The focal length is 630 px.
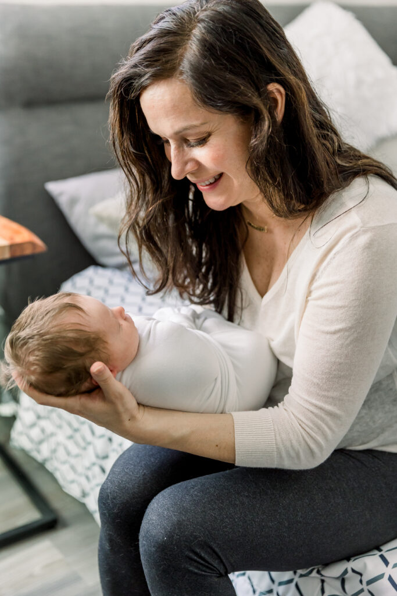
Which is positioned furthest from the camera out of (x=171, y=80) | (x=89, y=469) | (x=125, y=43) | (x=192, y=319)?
(x=125, y=43)

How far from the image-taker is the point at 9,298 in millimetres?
2012

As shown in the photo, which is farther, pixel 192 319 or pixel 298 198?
pixel 192 319

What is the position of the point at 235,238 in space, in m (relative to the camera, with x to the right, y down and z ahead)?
(0.07, -0.12, 1.25)

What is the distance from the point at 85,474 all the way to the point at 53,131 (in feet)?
3.41

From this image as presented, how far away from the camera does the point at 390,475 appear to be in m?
1.04

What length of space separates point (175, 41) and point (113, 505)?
2.51 feet

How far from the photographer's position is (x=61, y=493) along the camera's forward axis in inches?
69.1

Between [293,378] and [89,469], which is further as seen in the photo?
[89,469]

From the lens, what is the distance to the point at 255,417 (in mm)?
1018

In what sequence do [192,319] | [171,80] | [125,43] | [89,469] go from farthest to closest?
[125,43], [89,469], [192,319], [171,80]

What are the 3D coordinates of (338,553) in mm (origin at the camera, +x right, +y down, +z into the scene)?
(220, 402, 995)

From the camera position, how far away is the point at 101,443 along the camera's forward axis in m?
1.51

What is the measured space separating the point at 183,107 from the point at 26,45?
1.09 meters

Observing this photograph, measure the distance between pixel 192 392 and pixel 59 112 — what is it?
1250 millimetres

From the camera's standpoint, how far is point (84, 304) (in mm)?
1003

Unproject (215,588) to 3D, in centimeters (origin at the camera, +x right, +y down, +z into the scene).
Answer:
(3, 43, 94)

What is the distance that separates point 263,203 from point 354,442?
17.5 inches

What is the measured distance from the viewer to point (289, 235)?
111 centimetres

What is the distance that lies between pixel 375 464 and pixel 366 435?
51 millimetres

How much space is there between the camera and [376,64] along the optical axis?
2105 mm

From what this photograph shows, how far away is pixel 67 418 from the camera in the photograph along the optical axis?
5.48ft
